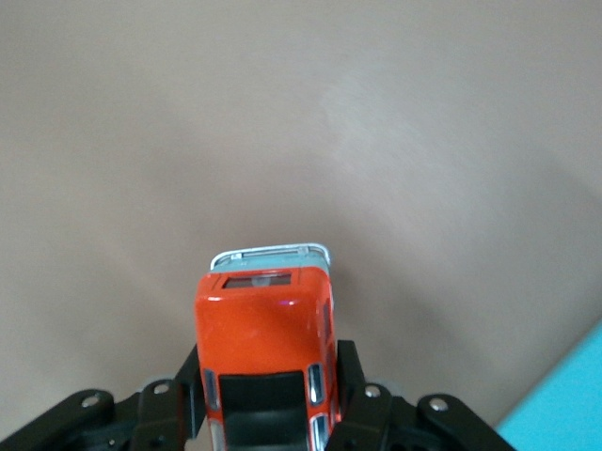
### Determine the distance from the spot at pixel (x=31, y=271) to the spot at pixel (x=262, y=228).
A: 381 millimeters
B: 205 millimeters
B

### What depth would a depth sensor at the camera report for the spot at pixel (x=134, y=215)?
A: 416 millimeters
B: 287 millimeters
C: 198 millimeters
B

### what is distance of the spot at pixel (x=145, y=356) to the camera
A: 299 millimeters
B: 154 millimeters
A

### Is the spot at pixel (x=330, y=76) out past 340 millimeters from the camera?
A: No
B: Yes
A

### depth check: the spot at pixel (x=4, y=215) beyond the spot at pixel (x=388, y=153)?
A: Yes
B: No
A

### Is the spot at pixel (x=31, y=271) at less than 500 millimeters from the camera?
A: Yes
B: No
A

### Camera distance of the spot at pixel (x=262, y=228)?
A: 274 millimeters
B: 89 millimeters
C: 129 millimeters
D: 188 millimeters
A

